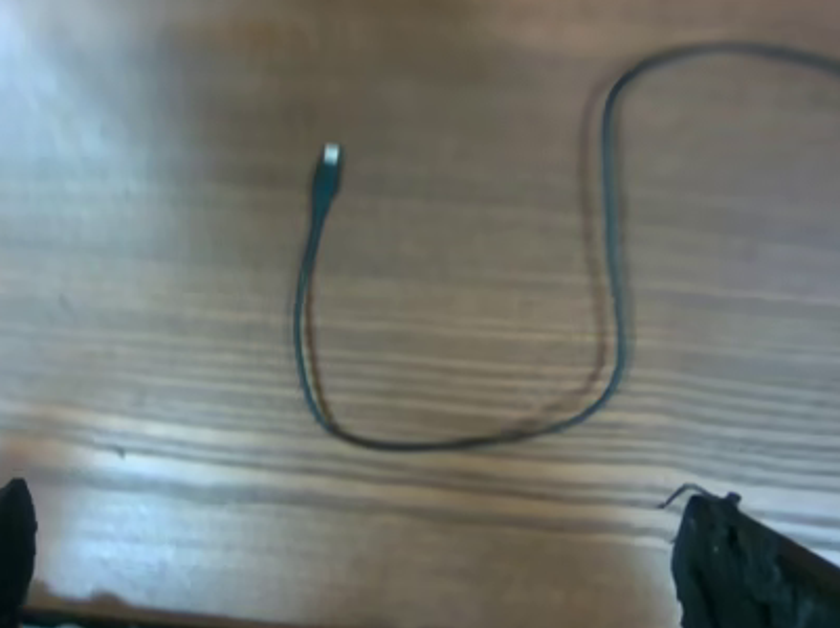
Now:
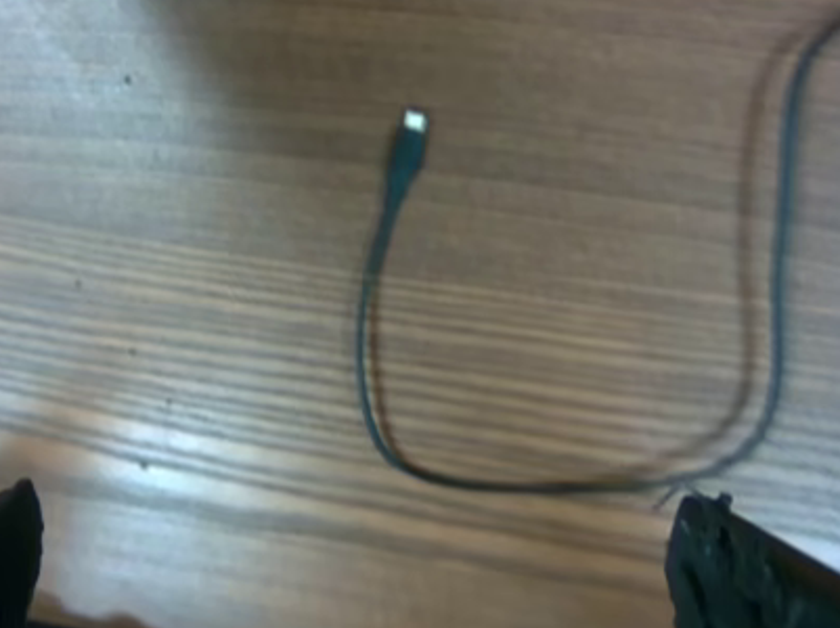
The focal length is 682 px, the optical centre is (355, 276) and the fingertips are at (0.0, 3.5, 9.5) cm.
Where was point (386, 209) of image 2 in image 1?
[313, 224]
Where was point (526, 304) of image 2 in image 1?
[428, 294]
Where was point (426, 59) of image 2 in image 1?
[338, 107]
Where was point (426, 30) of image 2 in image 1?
[336, 85]
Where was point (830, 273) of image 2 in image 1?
[653, 255]
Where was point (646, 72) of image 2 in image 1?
[501, 111]
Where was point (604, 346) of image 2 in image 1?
[491, 324]
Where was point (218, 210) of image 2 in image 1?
[178, 233]
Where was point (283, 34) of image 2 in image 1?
[228, 91]
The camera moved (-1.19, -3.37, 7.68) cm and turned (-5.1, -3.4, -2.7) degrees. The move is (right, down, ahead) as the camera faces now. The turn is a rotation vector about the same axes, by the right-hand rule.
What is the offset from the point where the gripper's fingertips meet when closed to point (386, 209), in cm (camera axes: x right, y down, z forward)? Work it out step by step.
Match in image 1: (313, 224)
Lens distortion: small
Corrected for the turn = (313, 224) rotated by (5.1, 3.4, 2.7) degrees = (357, 162)
Shift in y = 162 - 209 = -47 px
Pixels from centre = 162 - 276 = -114 px
Depth = (focal length * move down - pixels from centre * move ahead) / shift = (682 * (-3.37) - (-114) * 7.68) / (-47) = (-2298.34 - (-875.52)) / (-47) = -1422.82 / (-47) = 30.3 cm
Right of the camera = (x - centre x) * depth / focal length = (386 - 355) * 30.3 / 682 = 1.4 cm
Down from the camera = (y - centre y) * depth / focal length = (209 - 276) * 30.3 / 682 = -3.0 cm
From the fingertips = (right, down, depth) - fingertips = (1.4, -3.0, 30.3) - (0.0, 3.5, 9.5) = (1.4, -6.5, 20.8) cm
Would closing now pinch that exact spot? no
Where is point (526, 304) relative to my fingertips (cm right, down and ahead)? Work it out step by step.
Match in image 1: (428, 294)
Lens distortion: small
Corrected for the turn = (428, 294) rotated by (5.1, 3.4, 2.7) degrees = (470, 238)
Shift in y = 238 - 304 = -66 px
Pixels from centre = 238 - 276 = -38 px
Depth = (focal length * move down - pixels from centre * move ahead) / shift = (682 * (-3.37) - (-38) * 7.68) / (-66) = (-2298.34 - (-291.84)) / (-66) = -2006.5 / (-66) = 30.4 cm
Right of the camera = (x - centre x) * depth / focal length = (526 - 355) * 30.4 / 682 = 7.6 cm
Down from the camera = (y - centre y) * depth / focal length = (304 - 276) * 30.4 / 682 = 1.2 cm
From the fingertips = (right, down, depth) - fingertips = (7.6, 1.2, 30.4) - (0.0, 3.5, 9.5) = (7.6, -2.3, 20.9) cm
Would closing now pinch that exact spot? no
